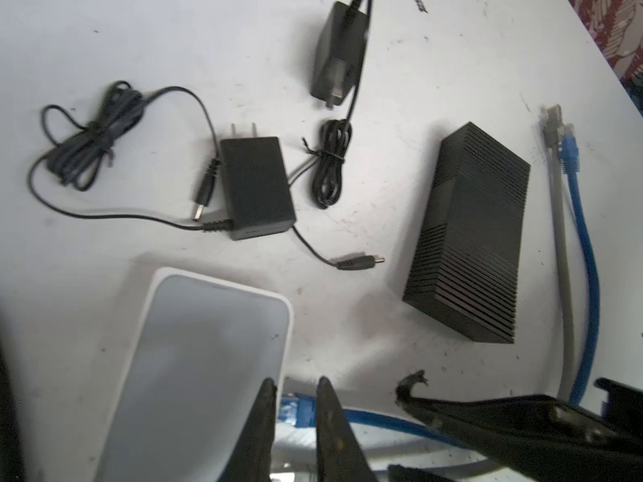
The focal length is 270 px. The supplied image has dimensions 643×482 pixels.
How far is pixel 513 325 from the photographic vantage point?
18.9 centimetres

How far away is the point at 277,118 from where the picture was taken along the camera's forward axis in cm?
18.6

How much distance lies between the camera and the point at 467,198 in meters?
0.202

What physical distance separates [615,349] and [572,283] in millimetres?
65

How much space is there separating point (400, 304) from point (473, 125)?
0.141m

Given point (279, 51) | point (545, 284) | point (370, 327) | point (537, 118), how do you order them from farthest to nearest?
point (537, 118) → point (545, 284) → point (279, 51) → point (370, 327)

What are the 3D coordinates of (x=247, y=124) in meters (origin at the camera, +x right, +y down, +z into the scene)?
(-0.050, -0.073, 0.177)

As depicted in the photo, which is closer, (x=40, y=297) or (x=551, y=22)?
(x=40, y=297)

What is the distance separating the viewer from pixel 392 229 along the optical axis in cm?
20.4

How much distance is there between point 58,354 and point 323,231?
0.492 ft

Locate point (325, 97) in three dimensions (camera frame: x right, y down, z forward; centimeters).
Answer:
(0.2, -10.0, 20.1)

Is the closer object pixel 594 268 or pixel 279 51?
pixel 279 51

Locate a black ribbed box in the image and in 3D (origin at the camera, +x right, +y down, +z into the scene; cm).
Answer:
[470,233], at (9.9, -0.5, 19.5)

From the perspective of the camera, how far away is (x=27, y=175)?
0.122m

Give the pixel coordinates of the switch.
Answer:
[203, 354]

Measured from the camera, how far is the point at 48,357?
0.368 ft

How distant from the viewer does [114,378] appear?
121mm

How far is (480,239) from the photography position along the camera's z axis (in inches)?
7.76

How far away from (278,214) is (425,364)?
13.6 centimetres
